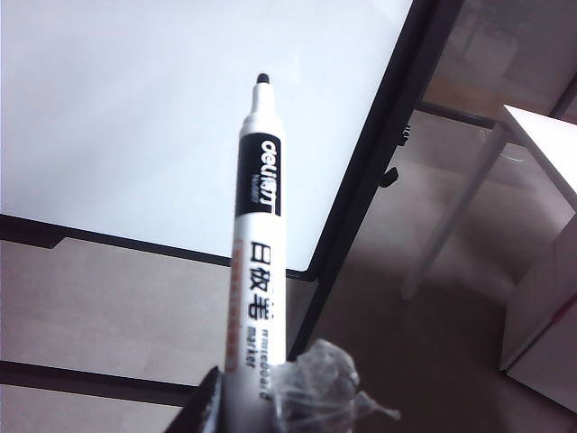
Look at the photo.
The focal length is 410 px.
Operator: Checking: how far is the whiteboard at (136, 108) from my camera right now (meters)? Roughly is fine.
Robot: 0.42 meters
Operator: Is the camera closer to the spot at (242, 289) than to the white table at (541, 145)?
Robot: yes
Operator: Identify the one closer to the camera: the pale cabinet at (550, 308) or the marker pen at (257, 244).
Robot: the marker pen
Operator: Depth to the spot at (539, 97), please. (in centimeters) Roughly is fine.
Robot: 309 centimeters
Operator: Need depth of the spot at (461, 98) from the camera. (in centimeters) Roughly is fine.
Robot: 315 centimeters
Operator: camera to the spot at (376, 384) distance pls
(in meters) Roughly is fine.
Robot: 1.29 meters
